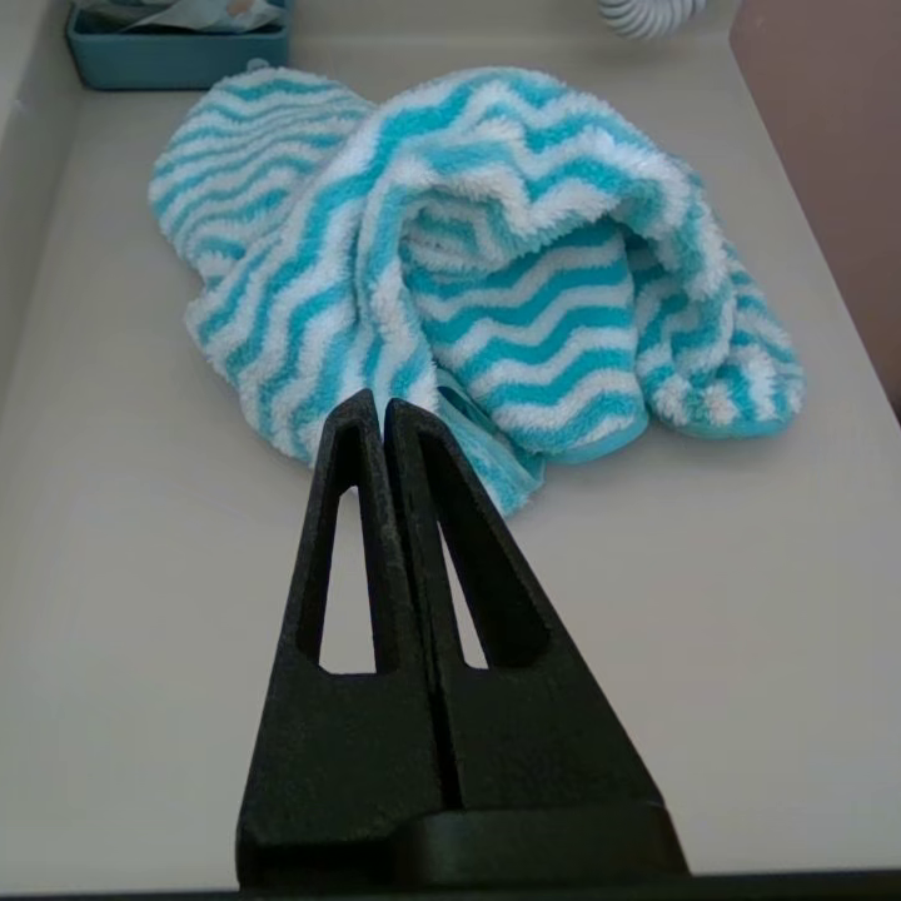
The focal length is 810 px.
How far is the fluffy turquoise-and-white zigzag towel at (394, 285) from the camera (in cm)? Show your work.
Actual size ≈ 18.2 cm
Endpoints: (198, 345), (702, 191)
Size in the image = √((702 − 198)² + (345 − 191)²) = 527 px
Depth = focal length × actual size / size in the image = 810 × 18.2 / 527 = 28.0 cm
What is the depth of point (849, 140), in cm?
48.4
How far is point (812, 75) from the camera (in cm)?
44.9
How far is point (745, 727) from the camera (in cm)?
26.3
